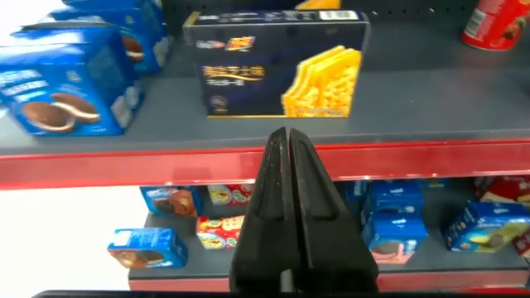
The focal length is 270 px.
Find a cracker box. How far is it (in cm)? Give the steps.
Pixel: (291, 38)
Edges: (195, 63), (360, 63)
Span in the image = 360 - 195 = 165 px
Physical span ≈ 14.8 cm
Depth = focal length × physical span / span in the image = 270 × 14.8 / 165 = 24.2 cm
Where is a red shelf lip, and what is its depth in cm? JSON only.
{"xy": [481, 157], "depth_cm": 27.3}
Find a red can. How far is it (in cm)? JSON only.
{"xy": [499, 20], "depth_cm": 36.3}
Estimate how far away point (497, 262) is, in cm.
58.9
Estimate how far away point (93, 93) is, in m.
0.237
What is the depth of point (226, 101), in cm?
27.1
